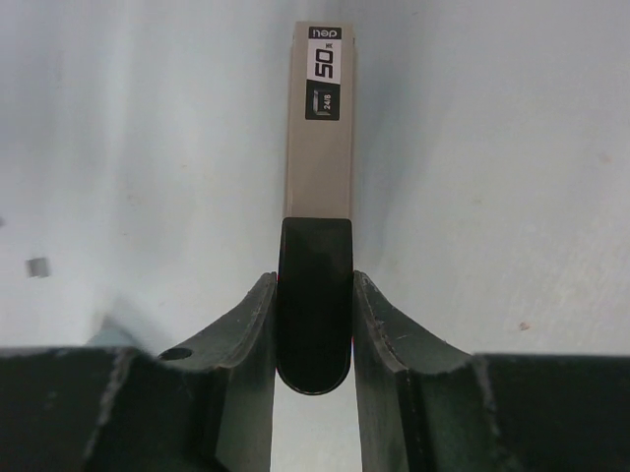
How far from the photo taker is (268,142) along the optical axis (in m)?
0.227

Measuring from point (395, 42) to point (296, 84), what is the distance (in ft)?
0.244

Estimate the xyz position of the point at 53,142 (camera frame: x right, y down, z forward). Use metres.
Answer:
(-0.202, -0.074, 0.290)

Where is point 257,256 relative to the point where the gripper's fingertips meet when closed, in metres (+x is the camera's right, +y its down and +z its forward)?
(-0.038, -0.006, 0.091)

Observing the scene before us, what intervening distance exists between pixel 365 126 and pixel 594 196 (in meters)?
0.113

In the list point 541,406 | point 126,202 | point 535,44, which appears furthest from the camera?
point 126,202

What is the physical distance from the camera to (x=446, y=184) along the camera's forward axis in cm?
19.5

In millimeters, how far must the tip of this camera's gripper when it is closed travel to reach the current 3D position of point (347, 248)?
19

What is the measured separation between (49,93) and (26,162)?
0.201 feet

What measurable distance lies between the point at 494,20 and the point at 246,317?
0.176m

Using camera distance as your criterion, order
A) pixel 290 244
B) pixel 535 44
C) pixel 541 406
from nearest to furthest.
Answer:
pixel 541 406
pixel 290 244
pixel 535 44

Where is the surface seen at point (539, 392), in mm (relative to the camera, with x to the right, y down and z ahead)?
(18, 13, 32)

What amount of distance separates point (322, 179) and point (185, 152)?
137 millimetres

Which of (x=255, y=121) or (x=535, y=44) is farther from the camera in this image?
(x=255, y=121)

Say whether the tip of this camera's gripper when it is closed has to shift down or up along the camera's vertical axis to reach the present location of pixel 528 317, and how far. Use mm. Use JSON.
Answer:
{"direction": "down", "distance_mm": 22}

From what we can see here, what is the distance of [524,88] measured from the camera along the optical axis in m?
0.177

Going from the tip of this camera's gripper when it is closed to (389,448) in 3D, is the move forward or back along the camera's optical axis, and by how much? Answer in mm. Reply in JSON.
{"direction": "back", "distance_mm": 79}

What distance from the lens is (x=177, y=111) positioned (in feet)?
0.807

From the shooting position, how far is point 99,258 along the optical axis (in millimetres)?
290

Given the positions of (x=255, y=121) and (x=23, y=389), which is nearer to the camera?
(x=23, y=389)

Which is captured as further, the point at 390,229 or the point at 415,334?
the point at 390,229

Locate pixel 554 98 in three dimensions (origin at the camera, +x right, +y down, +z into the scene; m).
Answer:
(0.107, -0.064, 0.173)

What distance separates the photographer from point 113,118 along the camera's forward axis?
0.265m

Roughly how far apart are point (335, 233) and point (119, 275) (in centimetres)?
21.2

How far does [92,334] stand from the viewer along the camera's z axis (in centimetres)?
30.6

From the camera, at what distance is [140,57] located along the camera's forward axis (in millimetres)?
250

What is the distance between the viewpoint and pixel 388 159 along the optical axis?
8.03 inches
